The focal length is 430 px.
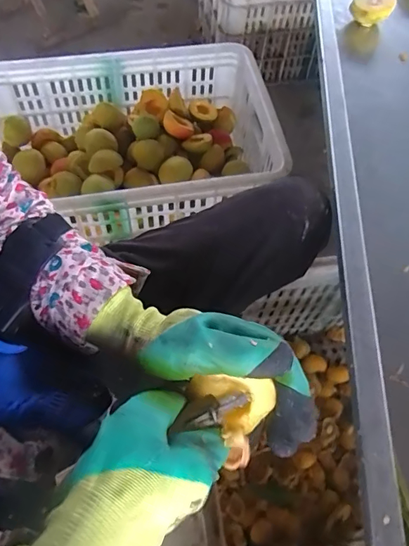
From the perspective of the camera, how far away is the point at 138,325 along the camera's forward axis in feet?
1.027

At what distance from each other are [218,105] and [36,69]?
38.1 cm

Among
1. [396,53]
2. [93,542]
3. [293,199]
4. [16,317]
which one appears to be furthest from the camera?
[396,53]

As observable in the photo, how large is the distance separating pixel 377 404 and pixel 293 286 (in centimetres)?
32.5

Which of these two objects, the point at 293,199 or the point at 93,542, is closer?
the point at 93,542

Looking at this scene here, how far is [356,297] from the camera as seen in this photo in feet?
1.253

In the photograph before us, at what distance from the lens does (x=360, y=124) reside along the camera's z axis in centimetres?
55.1

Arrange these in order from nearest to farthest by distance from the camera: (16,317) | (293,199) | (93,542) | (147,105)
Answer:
(93,542), (16,317), (293,199), (147,105)

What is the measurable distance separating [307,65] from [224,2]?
0.855 feet

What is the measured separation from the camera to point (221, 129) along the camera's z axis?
908 mm

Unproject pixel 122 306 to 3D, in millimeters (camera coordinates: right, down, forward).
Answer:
(-61, 24, 321)

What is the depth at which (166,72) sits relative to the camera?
0.844 m

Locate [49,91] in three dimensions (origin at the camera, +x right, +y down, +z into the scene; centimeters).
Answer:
(-30.7, -36.0, 83.1)

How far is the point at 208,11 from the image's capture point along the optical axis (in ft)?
3.637

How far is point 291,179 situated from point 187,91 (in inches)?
21.00

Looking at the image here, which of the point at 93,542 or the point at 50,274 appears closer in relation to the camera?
the point at 93,542

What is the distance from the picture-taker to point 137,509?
0.241 m

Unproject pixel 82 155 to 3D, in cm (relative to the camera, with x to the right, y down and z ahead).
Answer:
(-24.7, -23.9, 85.7)

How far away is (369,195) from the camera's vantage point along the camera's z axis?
507 millimetres

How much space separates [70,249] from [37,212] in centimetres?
4.0

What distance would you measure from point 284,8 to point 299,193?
32.26 inches

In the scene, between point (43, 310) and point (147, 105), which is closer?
point (43, 310)

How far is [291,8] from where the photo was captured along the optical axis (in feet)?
3.399
